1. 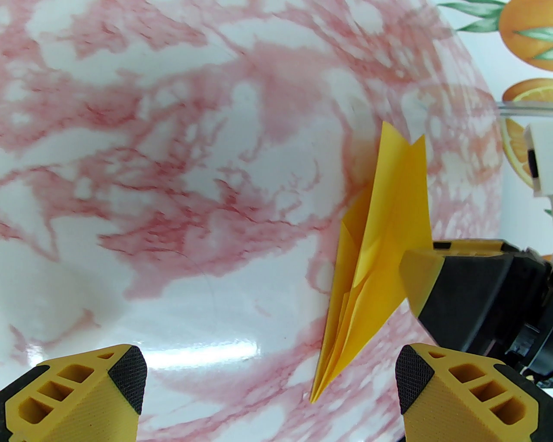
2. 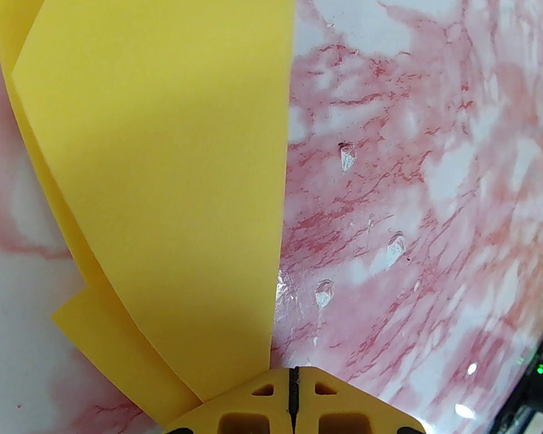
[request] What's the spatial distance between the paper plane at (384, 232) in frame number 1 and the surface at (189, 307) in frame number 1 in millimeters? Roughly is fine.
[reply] 132
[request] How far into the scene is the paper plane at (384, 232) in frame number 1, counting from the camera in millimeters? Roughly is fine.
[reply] 185
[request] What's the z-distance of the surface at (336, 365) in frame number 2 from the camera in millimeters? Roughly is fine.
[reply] 107
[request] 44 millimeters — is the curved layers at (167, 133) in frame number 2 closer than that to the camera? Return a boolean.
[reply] false
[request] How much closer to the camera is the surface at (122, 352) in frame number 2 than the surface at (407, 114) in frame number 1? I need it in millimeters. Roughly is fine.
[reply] 146
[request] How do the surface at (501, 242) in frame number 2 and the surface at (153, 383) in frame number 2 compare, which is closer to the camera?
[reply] surface at (153, 383) in frame number 2
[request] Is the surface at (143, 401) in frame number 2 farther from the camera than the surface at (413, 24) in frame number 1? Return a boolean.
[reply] false
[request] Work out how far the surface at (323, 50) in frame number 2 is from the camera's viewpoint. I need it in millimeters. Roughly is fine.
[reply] 82
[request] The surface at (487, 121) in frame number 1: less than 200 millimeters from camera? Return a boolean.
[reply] false
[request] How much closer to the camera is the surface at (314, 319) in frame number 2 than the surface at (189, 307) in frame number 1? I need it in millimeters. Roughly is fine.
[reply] 28
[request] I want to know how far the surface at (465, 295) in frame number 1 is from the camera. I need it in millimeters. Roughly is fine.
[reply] 111
